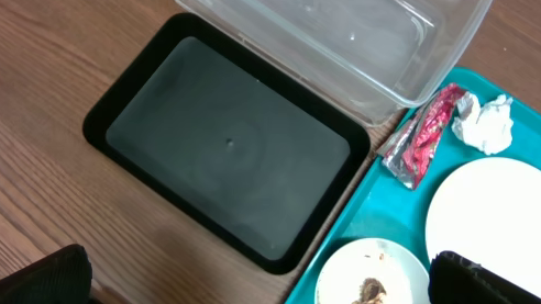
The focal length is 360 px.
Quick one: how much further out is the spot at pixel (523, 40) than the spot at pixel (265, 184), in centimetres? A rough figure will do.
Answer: 7 centimeters.
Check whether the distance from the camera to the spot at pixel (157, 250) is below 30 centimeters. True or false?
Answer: False.
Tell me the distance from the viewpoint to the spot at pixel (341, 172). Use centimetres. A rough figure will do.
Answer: 42 centimeters.
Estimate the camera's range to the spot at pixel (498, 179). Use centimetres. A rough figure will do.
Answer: 42 centimeters.
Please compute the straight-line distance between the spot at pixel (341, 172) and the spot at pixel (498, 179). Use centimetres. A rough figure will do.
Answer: 18 centimeters.
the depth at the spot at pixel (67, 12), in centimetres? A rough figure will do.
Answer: 42 centimeters.
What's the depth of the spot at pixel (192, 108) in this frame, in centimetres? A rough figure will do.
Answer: 42 centimeters.
